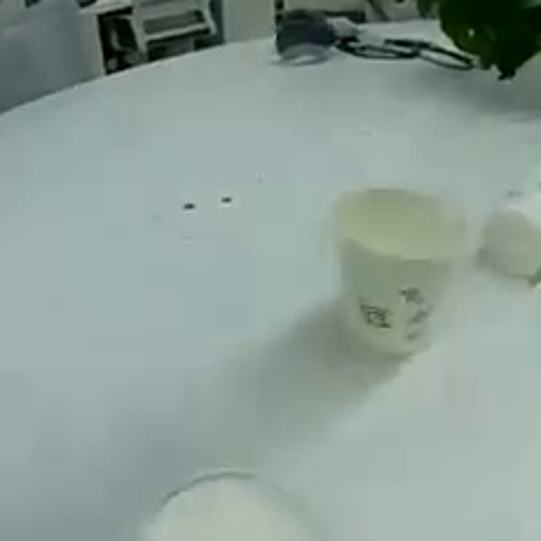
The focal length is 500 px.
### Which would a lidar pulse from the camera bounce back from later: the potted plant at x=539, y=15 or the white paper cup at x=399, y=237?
the potted plant

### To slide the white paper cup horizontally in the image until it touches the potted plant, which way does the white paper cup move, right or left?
right

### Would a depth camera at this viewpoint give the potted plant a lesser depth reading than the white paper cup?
no

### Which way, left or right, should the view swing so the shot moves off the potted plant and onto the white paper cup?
left

